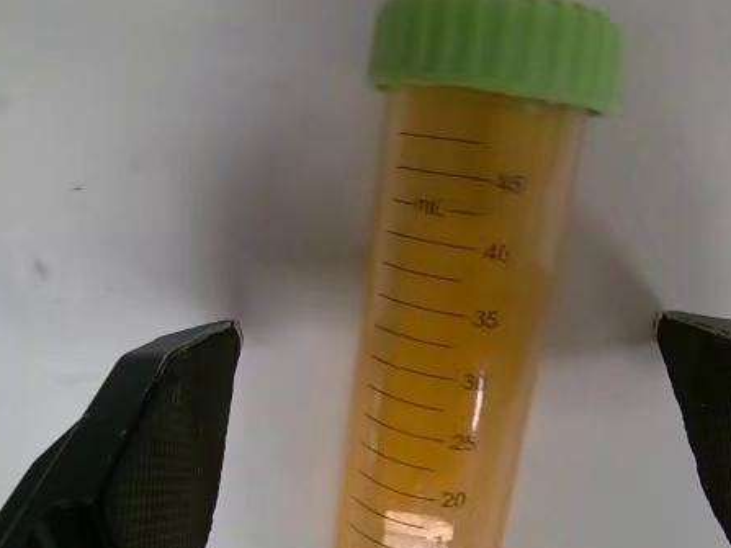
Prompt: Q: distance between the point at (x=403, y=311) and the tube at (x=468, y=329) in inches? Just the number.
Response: 0.4

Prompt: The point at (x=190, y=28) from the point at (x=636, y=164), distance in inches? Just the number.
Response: 3.1

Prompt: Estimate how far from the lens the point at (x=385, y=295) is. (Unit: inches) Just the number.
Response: 4.0

